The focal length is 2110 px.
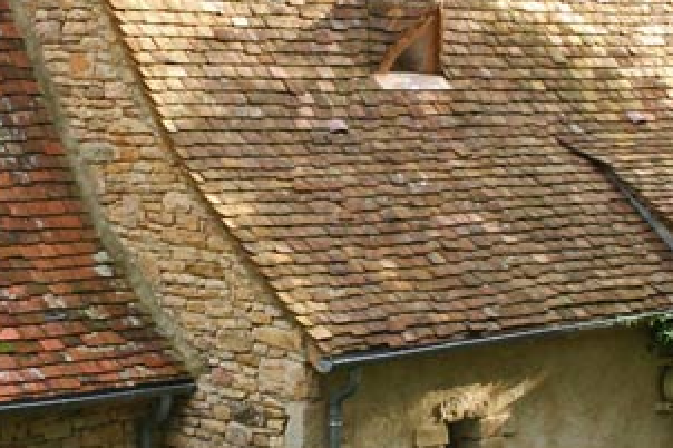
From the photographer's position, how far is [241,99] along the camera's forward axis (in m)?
16.4

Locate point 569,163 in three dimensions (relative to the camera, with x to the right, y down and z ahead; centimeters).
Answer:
(200, -52, 1839)

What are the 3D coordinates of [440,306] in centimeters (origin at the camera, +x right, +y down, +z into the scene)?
(77, 61, 1578)

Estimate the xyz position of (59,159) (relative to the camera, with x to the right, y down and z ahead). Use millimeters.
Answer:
(-2179, -509, 16483)

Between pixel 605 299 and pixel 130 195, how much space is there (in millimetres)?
3911

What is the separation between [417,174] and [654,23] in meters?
4.77

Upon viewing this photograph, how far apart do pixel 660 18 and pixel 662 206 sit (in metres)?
3.21

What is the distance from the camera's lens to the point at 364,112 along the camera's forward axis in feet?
56.5

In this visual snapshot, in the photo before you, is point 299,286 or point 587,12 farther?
point 587,12

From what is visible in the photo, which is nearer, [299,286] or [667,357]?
[299,286]

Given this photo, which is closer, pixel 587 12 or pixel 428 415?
pixel 428 415

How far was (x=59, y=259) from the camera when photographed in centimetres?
1583

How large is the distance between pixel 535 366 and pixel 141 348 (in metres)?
3.27

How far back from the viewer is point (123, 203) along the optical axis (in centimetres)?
1613

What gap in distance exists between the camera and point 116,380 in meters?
15.2

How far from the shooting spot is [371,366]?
15484mm

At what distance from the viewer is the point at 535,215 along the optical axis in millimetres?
17483

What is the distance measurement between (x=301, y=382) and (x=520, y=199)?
11.1ft

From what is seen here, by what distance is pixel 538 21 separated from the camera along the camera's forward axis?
19598mm

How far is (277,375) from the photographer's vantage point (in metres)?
15.1

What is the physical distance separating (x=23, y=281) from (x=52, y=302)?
26 cm
